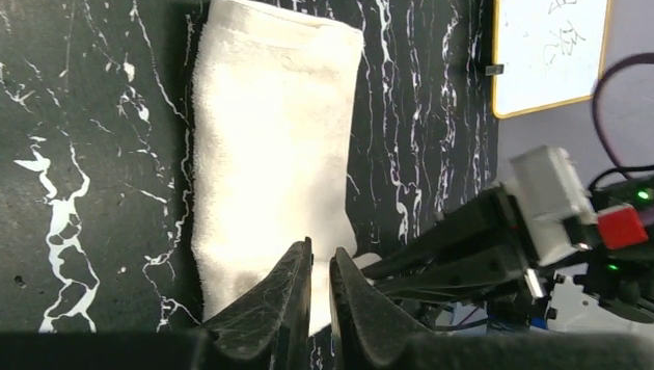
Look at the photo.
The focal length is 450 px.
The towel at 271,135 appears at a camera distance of 28.1 cm.
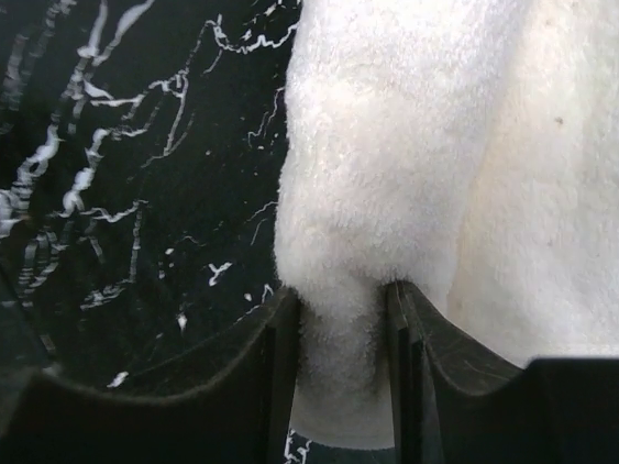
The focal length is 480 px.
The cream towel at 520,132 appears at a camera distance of 14.1 cm.
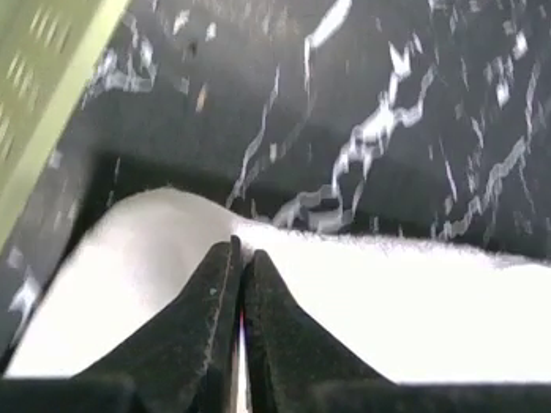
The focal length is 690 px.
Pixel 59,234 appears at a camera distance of 24.1 cm.
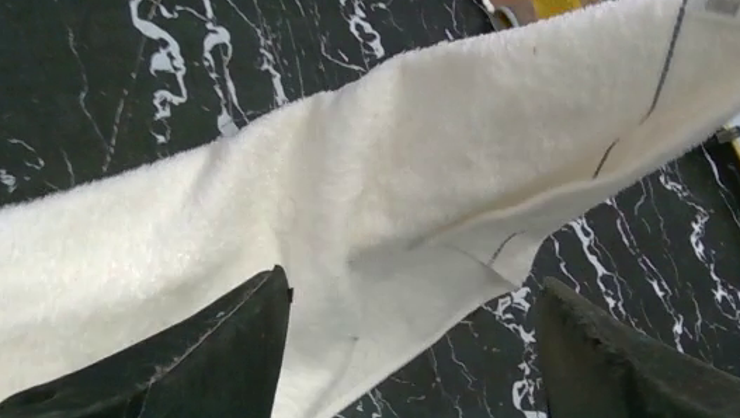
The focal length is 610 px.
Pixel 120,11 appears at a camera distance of 42.8 cm.
